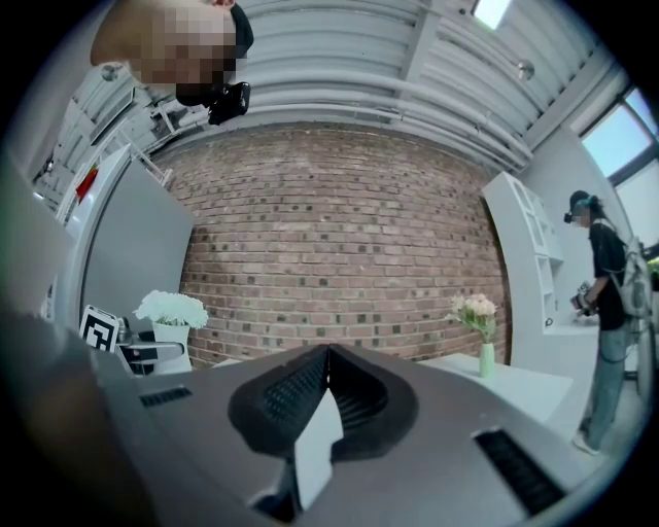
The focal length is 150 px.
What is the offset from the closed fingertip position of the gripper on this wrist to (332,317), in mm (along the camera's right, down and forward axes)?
(12, 199, 598)

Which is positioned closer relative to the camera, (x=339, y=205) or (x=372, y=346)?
(x=372, y=346)

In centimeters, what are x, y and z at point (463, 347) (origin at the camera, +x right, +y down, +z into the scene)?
(77.8, 49.0, 67.7)

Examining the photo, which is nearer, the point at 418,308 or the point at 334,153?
the point at 418,308

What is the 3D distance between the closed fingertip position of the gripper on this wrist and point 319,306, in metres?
0.629

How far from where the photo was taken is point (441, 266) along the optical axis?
80.3 centimetres

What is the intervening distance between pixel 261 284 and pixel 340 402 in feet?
2.394

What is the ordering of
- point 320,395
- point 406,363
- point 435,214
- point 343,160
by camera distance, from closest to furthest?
point 406,363, point 320,395, point 435,214, point 343,160

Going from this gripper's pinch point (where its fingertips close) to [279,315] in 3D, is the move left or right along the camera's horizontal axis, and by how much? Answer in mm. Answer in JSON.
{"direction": "left", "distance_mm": 236}

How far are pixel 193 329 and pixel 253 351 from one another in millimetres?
381

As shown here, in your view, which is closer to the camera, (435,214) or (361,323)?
(361,323)

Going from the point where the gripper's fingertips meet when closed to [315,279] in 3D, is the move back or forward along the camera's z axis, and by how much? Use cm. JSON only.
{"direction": "forward", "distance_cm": 64.1}

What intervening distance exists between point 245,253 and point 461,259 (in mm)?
1291

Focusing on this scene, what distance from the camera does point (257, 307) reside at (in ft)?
2.289

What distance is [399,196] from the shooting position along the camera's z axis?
35.90 inches

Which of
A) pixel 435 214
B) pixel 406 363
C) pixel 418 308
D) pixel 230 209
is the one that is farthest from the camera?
pixel 435 214

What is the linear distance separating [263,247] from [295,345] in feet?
1.684

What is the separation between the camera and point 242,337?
25.81 inches

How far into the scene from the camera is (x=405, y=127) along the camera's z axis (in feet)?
3.753

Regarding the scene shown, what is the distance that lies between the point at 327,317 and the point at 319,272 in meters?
0.221

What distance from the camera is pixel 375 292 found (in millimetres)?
745

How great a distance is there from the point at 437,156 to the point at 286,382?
5.778 feet

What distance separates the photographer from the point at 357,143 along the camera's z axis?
1.033 m

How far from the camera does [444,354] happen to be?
2.194 feet

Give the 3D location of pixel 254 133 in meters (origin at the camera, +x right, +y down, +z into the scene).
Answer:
(-0.658, -1.131, 1.030)

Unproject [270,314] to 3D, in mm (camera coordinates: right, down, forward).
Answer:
(-289, 242, 694)

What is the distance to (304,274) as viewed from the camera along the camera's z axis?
0.751 meters
